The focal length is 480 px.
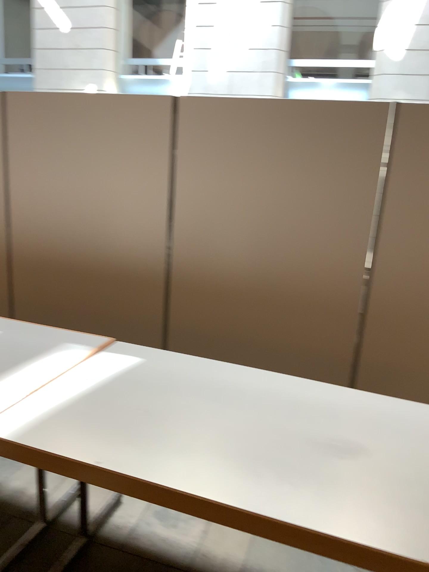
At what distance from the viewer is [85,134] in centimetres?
305

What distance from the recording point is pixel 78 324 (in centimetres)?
336

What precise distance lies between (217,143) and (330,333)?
1.32 meters

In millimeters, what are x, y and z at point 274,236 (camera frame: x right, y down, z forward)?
(363, -254, 2818)

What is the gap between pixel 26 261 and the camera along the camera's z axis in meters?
3.39

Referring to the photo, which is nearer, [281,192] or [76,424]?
[76,424]

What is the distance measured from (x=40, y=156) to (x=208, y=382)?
2125 mm

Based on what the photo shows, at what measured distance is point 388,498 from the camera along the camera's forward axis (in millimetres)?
1265

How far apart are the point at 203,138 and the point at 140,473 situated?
80.9 inches

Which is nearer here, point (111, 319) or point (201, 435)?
point (201, 435)

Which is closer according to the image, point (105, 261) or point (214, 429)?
point (214, 429)

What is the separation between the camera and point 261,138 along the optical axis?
272 centimetres

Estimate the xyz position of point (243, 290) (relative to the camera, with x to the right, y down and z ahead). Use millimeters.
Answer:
(185, 67, 2947)

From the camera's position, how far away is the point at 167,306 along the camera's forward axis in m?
3.13

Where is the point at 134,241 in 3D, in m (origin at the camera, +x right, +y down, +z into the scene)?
(-0.52, -0.25, 3.10)

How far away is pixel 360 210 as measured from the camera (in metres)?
2.64

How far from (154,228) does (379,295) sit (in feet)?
4.69

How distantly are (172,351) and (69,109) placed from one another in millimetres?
1697

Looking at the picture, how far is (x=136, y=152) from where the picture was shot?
2963 millimetres

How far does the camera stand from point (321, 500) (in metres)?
1.23

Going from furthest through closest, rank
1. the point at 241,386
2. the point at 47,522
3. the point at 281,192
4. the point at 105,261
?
the point at 105,261 > the point at 281,192 > the point at 47,522 > the point at 241,386

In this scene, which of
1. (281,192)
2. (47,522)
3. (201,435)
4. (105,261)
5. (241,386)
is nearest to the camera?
(201,435)

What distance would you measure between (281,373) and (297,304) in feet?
1.47
